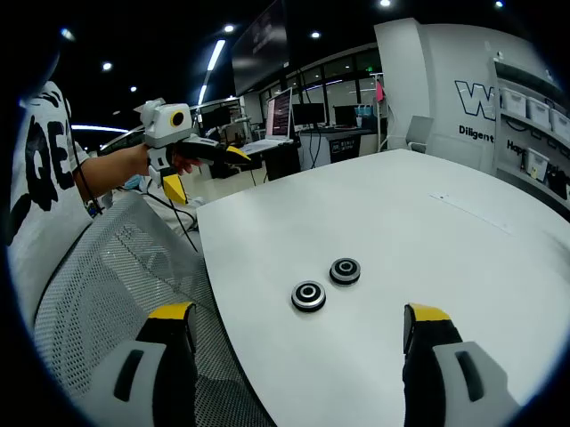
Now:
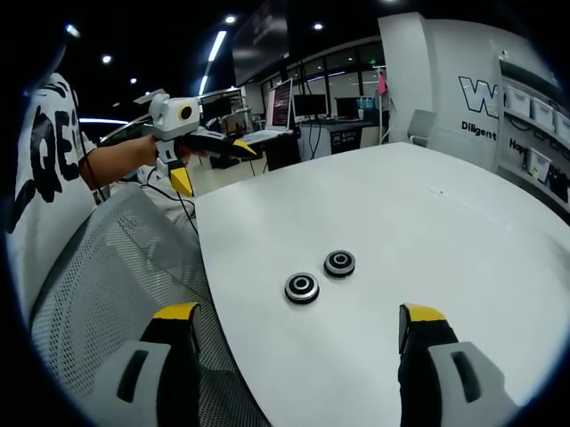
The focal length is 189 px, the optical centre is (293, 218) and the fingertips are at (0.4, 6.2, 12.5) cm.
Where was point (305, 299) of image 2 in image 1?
[311, 307]
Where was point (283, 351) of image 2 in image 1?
[290, 358]
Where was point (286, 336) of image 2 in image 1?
[293, 344]
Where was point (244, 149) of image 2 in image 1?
[238, 155]
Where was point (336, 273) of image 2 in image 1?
[341, 280]
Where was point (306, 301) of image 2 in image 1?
[313, 308]
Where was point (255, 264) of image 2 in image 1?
[259, 274]
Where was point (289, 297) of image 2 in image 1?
[295, 305]
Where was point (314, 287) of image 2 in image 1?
[321, 295]
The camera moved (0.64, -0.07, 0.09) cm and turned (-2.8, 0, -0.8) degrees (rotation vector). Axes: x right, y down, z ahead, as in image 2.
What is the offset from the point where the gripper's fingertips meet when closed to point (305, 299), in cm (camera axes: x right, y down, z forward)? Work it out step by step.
Match in image 1: (311, 307)
Lens distortion: small
With the camera's turn undone = (311, 307) rotated by (2.8, 0, 0.8) degrees = (309, 296)
Shift in x = 309 - 305 = 4 px, too small to triangulate
Depth by eye ≈ 21.2 cm
Right of the camera ≈ 1.4 cm
Down from the camera ≈ 9.8 cm
Offset = (right, down, depth) - fingertips = (1.4, 9.8, 21.2) - (0.4, 6.2, 12.5) = (1.0, 3.6, 8.7) cm
If I closed now, would that point be between the fingertips? no
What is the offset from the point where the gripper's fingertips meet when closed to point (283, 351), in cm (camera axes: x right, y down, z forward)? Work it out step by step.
Match in image 1: (290, 358)
Lens distortion: too large to triangulate
Depth by eye ≈ 17.0 cm
Right of the camera ≈ -1.1 cm
Down from the camera ≈ 14.8 cm
Offset = (right, down, depth) - fingertips = (-1.1, 14.8, 17.0) - (0.4, 6.2, 12.5) = (-1.5, 8.6, 4.5) cm
If I closed now, would that point be between the fingertips? no
